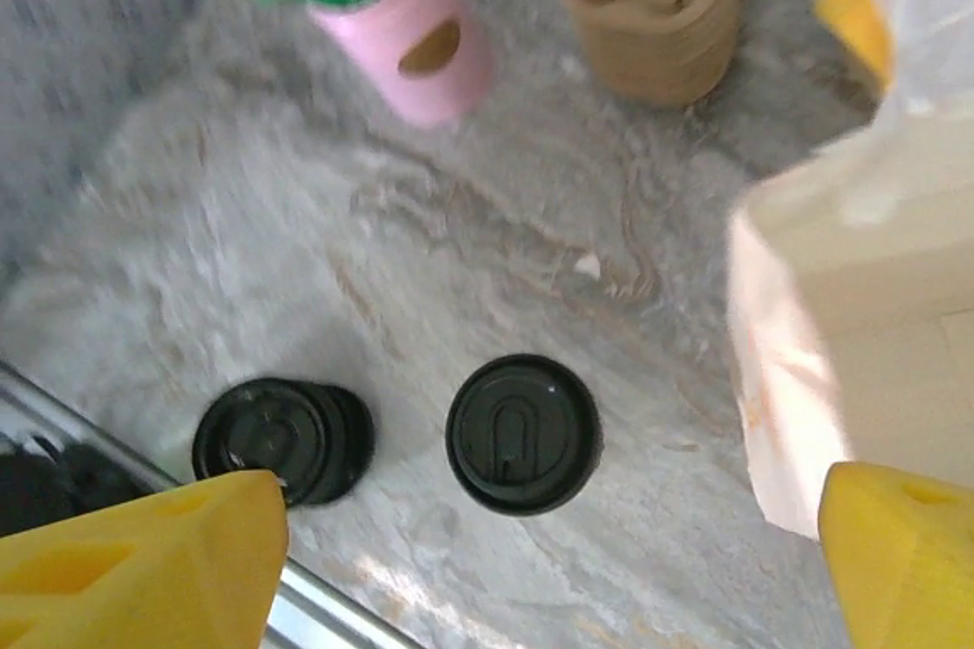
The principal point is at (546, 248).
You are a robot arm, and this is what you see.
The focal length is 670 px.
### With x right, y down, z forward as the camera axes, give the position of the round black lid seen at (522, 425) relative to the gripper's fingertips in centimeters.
[-1.4, 6.0, 26.7]

